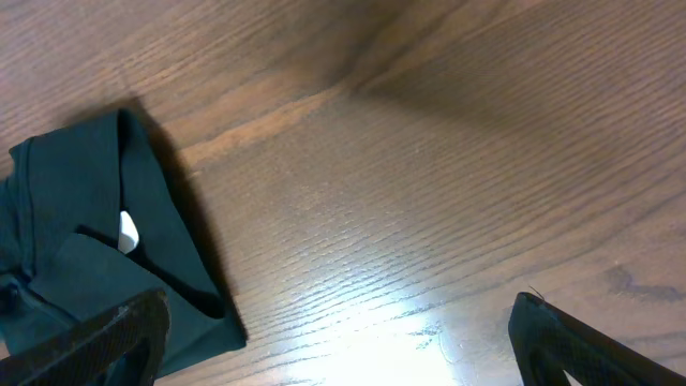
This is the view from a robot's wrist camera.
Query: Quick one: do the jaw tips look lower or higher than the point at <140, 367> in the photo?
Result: higher
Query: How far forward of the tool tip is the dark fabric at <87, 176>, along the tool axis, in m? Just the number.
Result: 0.180
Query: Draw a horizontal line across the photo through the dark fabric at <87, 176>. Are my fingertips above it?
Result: no
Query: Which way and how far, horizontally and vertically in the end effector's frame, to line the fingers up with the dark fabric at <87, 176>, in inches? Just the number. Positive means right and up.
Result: -7.9, -1.2
